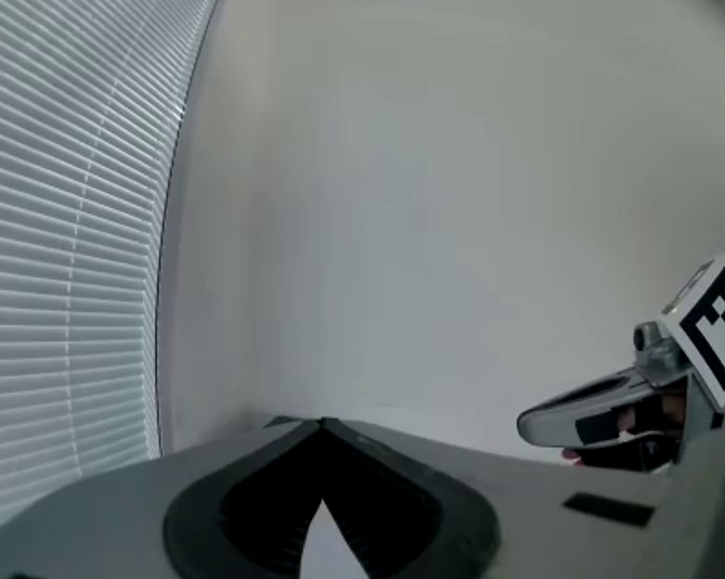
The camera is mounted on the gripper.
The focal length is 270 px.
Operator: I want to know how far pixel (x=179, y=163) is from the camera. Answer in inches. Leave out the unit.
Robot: 17.4
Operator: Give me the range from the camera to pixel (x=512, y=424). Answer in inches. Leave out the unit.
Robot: 22.2
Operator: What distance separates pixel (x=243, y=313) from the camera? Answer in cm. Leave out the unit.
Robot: 64.7
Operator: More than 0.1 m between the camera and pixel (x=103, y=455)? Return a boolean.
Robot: True
